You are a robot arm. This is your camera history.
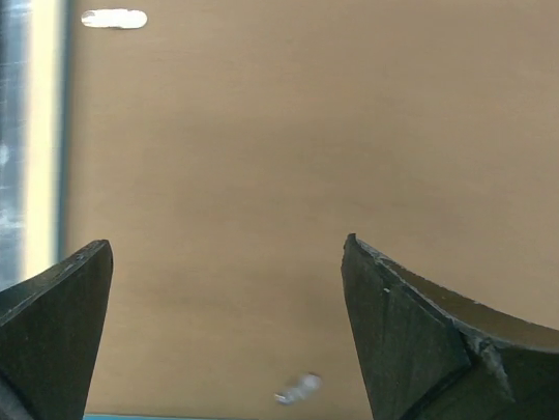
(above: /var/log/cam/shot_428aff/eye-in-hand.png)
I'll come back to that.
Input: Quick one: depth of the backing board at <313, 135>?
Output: approx. 21.7 cm
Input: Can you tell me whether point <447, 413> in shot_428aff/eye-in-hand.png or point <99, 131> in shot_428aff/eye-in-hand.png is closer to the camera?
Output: point <447, 413> in shot_428aff/eye-in-hand.png
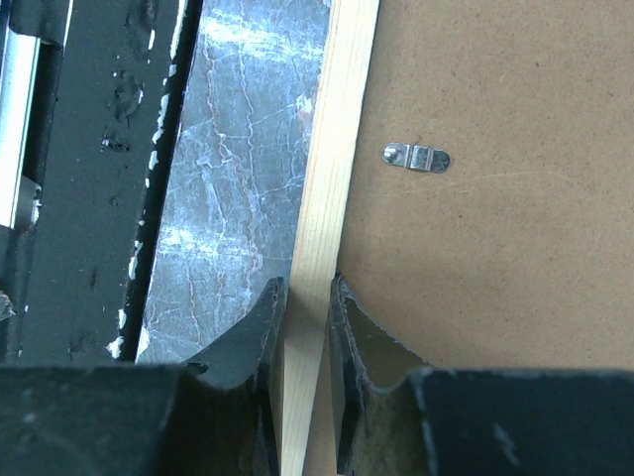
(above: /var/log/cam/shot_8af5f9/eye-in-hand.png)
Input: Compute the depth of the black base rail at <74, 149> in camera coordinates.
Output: approx. 15.5 cm
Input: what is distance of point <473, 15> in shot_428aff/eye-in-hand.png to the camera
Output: approx. 22.1 cm
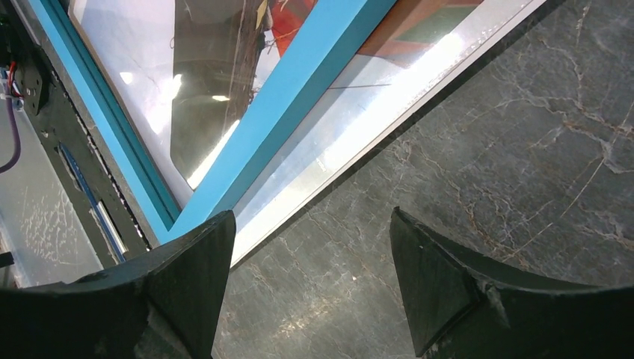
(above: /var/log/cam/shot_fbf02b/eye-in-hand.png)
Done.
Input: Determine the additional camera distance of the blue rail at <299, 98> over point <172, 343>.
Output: approx. 7.8 cm
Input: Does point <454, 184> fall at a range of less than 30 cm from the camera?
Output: yes
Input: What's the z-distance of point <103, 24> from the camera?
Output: approx. 28.8 cm
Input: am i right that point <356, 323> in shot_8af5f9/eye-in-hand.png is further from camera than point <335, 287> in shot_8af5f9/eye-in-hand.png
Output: no
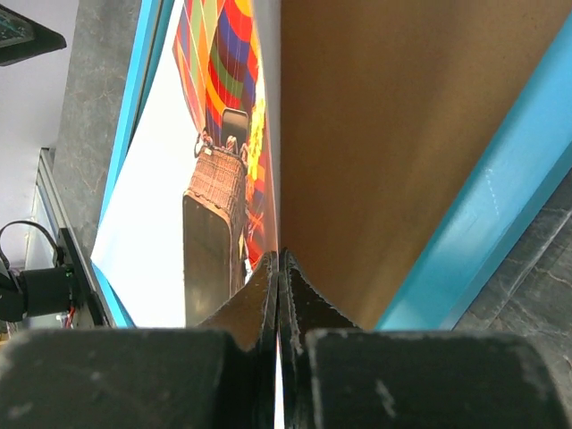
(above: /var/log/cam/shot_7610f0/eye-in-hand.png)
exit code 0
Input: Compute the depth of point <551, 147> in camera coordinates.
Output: approx. 11.2 cm
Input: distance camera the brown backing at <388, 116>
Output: approx. 17.9 cm
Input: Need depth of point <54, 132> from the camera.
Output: approx. 70.1 cm
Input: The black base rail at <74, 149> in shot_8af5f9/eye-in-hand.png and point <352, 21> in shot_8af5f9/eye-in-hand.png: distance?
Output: approx. 10.8 cm
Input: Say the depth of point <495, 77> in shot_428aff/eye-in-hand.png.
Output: approx. 22.6 cm
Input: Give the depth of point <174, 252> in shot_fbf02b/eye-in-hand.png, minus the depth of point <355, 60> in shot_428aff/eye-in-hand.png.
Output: -12.2 cm
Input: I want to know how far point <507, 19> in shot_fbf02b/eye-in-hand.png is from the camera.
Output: approx. 12.2 cm
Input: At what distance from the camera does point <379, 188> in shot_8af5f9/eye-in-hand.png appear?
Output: approx. 14.8 cm
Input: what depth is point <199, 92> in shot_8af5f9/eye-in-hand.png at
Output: approx. 15.3 cm
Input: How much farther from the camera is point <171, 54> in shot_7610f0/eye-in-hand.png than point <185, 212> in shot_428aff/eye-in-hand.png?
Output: 11.1 cm
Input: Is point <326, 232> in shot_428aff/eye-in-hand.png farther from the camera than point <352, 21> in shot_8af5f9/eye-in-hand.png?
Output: yes
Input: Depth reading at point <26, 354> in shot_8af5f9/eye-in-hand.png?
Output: approx. 16.6 cm
